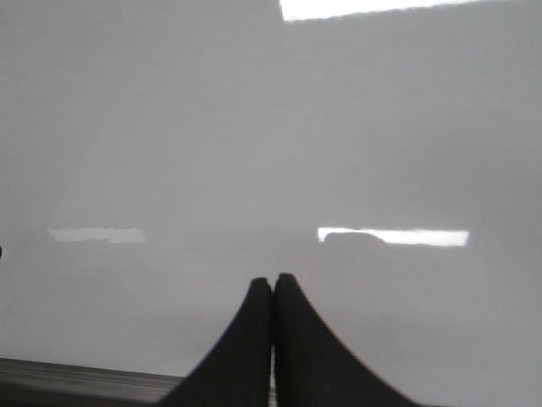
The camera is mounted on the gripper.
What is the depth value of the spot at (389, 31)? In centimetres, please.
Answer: 27.7
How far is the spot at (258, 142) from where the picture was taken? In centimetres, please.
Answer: 29.1
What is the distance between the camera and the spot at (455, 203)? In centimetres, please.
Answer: 26.2
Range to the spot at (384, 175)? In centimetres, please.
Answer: 27.2
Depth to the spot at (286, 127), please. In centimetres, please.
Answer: 28.8
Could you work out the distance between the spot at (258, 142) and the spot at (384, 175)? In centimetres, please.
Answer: 8.9
